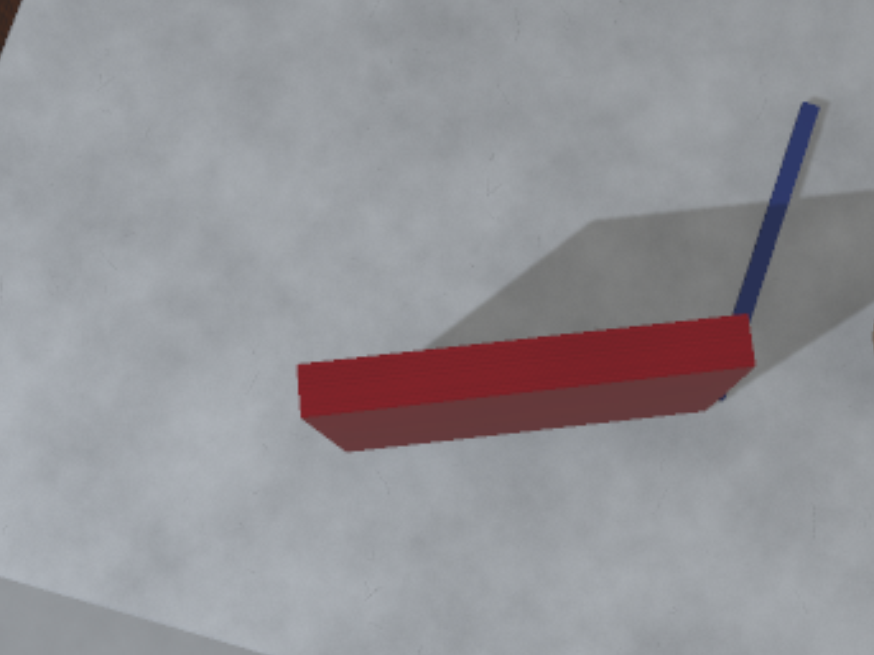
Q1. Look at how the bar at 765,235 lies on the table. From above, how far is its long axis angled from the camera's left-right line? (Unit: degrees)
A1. about 70 degrees

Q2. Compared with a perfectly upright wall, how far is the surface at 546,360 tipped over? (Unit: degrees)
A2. about 90 degrees

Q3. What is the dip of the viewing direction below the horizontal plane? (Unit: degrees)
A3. about 78 degrees

